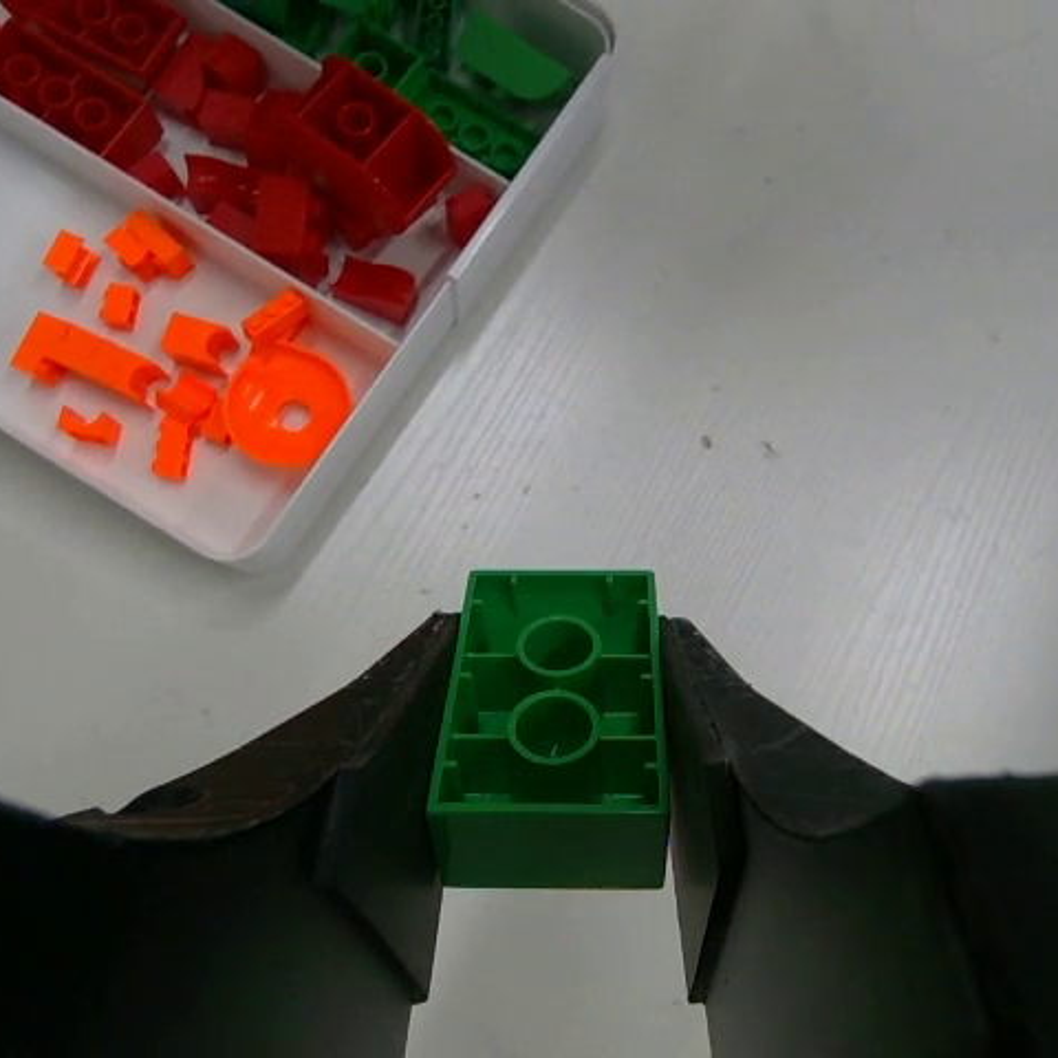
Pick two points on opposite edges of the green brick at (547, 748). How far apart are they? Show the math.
Real span ~ 5.0 cm
Endpoints: (547, 574), (547, 887)
Span in the image = 887 - 574 = 313 px
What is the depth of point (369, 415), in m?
0.329
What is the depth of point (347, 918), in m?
0.078
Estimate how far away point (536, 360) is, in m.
0.364
